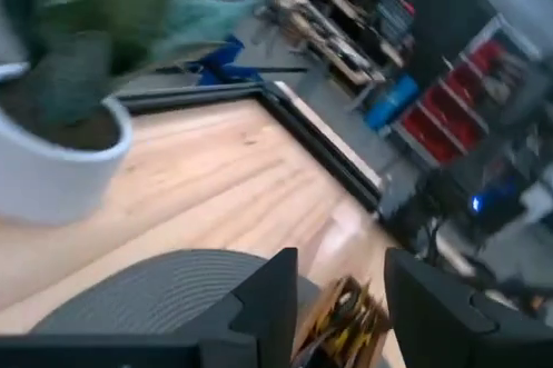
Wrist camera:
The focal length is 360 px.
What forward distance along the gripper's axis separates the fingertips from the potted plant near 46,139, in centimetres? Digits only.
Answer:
13.5
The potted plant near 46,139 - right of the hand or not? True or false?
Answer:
false
